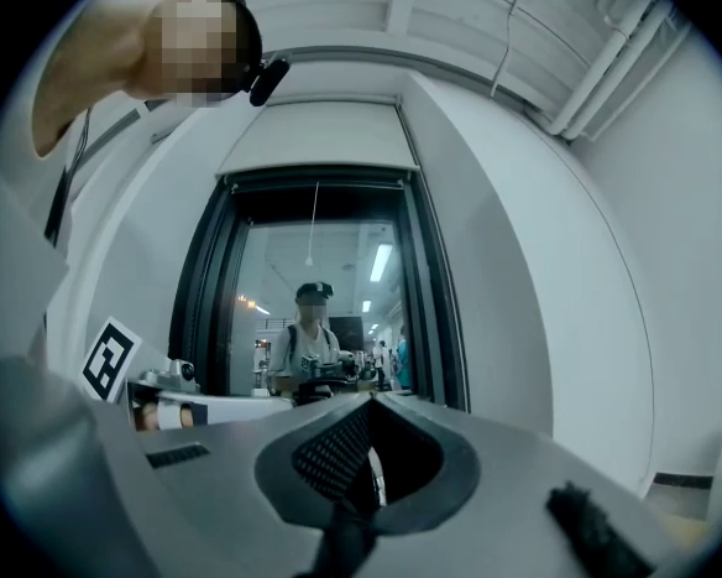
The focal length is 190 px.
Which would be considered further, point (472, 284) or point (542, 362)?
point (472, 284)

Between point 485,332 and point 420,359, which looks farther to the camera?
point 420,359

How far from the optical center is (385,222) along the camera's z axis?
0.743 m

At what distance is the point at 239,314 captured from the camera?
647 millimetres

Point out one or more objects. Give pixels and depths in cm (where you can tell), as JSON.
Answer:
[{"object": "thin cord", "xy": [313, 224]}, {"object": "pale panel", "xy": [318, 138], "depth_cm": 63.0}, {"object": "window", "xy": [318, 317]}]

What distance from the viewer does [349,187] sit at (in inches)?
24.57

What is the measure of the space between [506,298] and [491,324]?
6.7cm

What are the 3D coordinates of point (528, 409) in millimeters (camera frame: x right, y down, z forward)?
(265, 190, 197)

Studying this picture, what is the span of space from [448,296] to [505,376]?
0.778 feet

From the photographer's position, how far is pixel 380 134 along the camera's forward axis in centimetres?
67.6

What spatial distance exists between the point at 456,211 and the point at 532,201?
0.186m

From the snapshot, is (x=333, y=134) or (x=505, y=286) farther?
(x=333, y=134)

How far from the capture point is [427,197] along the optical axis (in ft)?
1.872

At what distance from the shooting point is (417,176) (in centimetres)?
61.0

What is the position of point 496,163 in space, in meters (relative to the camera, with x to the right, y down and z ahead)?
(0.314, -0.303, 0.334)

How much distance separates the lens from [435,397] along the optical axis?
396 mm

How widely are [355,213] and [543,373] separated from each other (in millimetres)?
752

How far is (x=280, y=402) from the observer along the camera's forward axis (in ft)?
0.389
